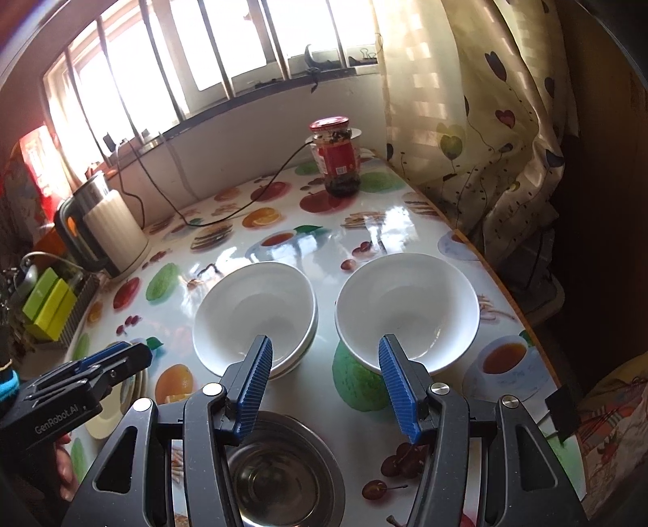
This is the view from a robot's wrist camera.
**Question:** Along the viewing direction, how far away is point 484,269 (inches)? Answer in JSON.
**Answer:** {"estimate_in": 9.8}

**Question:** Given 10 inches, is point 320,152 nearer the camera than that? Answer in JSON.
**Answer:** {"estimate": false}

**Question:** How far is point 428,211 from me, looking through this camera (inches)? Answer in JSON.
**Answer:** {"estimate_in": 13.5}

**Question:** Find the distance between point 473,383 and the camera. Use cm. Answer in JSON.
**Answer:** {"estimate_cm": 17.3}

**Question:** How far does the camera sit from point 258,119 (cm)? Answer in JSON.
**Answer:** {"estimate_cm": 49.8}

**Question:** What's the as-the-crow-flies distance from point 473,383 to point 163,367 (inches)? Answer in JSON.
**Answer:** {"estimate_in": 13.6}

